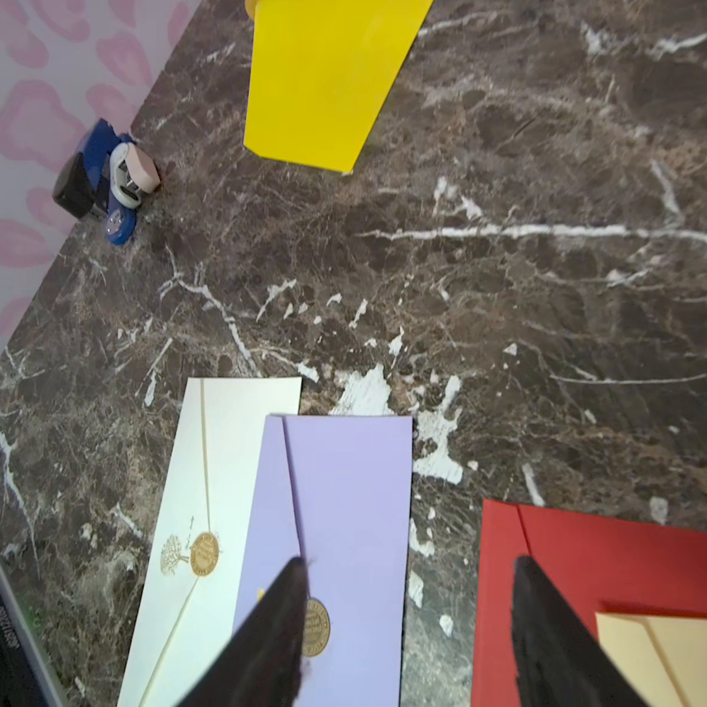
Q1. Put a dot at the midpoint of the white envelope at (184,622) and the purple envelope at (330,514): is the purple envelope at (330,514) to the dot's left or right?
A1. Right

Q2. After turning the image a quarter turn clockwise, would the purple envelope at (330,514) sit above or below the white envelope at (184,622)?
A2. Below

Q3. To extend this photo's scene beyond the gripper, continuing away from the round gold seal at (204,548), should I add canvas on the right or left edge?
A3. Right

